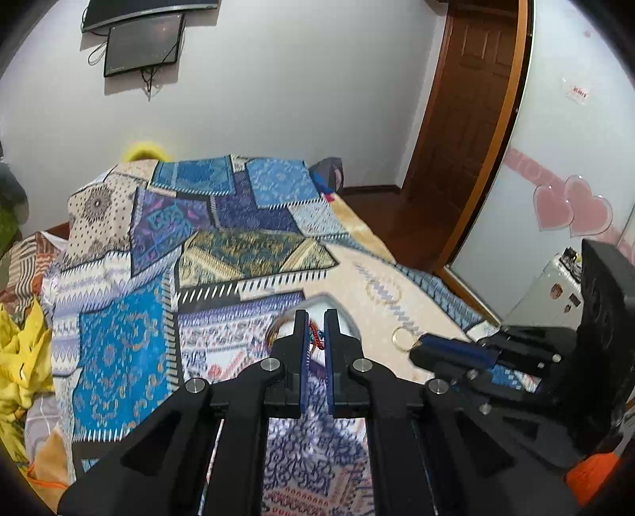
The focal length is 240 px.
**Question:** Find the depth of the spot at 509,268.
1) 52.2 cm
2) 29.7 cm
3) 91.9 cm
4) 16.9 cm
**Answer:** 3

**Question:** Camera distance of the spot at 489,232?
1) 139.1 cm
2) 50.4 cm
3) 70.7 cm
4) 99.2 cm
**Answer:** 4

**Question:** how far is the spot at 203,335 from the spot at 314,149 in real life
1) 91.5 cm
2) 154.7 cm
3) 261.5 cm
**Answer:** 2

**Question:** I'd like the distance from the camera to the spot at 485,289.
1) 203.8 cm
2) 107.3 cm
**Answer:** 2

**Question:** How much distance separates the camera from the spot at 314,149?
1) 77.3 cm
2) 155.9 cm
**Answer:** 2

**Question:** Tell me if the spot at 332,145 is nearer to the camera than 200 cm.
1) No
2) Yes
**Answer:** 2

